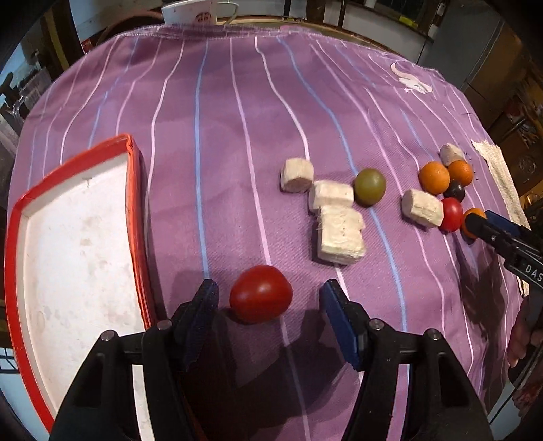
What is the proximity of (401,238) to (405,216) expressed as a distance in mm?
22

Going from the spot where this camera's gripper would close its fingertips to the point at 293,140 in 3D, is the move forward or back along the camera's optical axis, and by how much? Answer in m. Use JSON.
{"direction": "forward", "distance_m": 0.030}

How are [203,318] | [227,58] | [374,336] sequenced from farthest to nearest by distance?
[227,58] → [203,318] → [374,336]

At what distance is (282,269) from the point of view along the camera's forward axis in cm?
12.8

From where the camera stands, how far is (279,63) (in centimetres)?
21.8

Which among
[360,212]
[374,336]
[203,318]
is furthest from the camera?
[360,212]

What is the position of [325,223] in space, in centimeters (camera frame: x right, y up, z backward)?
(3.0, 0.2, -11.1)

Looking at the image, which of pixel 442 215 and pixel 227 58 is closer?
pixel 442 215

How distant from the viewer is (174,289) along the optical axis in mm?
116

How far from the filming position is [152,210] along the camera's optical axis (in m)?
0.134

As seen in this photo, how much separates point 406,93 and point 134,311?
43.6cm

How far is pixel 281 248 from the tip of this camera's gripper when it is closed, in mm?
23

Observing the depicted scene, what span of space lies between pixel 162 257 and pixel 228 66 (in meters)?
0.252

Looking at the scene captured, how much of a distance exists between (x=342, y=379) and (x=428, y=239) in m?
0.134

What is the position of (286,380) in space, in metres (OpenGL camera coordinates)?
(0.009, -0.093, -0.102)

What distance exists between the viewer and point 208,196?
0.457 feet

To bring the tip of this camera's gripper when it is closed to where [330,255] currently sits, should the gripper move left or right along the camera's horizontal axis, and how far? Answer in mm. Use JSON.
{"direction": "right", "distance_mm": 34}

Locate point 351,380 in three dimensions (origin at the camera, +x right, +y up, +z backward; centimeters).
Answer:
(5.4, -10.1, -10.3)

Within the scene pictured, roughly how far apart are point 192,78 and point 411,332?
1.111 feet

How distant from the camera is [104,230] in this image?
124mm

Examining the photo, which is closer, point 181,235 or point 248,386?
point 248,386

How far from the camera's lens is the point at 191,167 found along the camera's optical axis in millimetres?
147

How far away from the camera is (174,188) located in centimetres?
14.1

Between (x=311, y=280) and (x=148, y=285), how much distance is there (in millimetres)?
100

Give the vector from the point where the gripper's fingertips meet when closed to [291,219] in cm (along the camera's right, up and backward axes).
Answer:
(1.4, 4.0, -1.0)

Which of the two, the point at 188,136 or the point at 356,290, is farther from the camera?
the point at 188,136

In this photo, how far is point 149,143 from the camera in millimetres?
151
